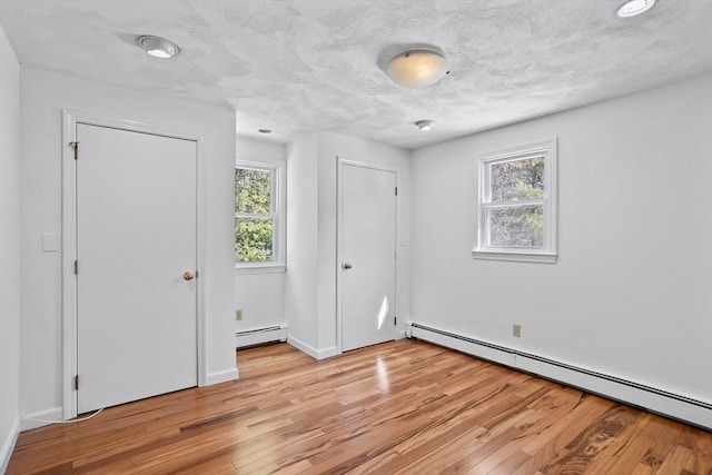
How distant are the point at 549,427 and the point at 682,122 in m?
2.26

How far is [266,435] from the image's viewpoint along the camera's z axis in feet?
7.75

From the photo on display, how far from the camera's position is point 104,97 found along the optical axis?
8.65 ft

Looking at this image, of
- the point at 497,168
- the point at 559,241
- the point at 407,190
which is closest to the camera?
the point at 559,241

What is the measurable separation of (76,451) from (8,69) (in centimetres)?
221

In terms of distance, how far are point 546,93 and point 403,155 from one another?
6.37 ft

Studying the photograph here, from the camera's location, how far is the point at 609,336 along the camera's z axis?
115 inches

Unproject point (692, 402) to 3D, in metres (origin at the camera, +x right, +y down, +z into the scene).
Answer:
(2.22, 1.09, 2.46)

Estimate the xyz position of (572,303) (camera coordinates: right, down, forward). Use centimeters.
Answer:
(183, 55, 315)

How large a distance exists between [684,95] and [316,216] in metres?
3.03

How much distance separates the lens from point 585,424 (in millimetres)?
2508

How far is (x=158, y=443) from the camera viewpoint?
2.28m

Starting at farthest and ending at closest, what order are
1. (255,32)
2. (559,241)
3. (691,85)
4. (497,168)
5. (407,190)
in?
(407,190)
(497,168)
(559,241)
(691,85)
(255,32)

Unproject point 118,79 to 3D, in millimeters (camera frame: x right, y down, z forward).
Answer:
(-1635, -1088, 2568)

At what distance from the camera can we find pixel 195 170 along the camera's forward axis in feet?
9.90

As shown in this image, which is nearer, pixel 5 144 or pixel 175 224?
pixel 5 144

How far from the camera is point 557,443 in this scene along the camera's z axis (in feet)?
7.50

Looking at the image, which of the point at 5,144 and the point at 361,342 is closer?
the point at 5,144

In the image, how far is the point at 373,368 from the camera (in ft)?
11.6

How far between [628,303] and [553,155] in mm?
1334

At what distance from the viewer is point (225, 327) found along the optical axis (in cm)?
319

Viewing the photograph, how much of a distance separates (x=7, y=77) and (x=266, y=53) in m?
1.42
